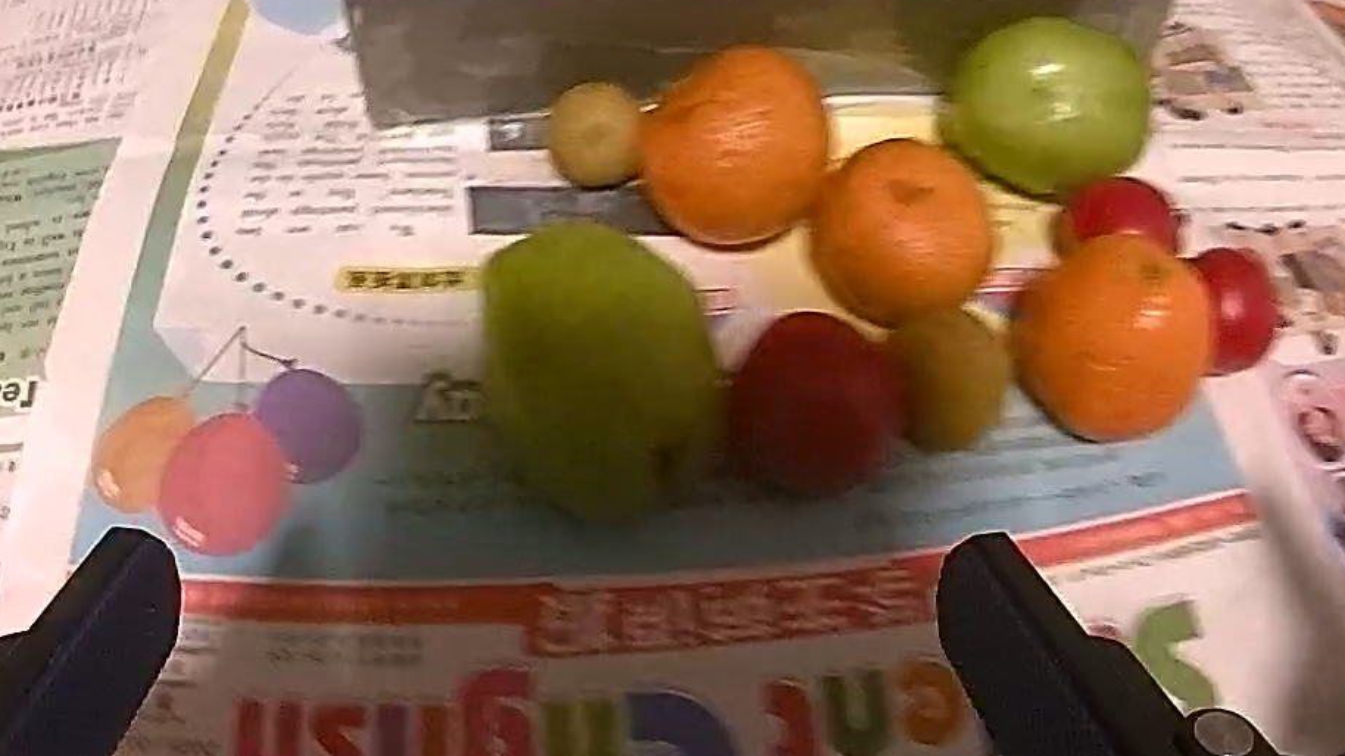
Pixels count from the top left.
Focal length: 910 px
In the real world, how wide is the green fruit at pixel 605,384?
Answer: about 3.8 cm
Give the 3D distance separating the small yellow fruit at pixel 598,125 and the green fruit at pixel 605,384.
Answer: about 7.4 cm
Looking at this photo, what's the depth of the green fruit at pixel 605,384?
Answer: about 13.9 cm
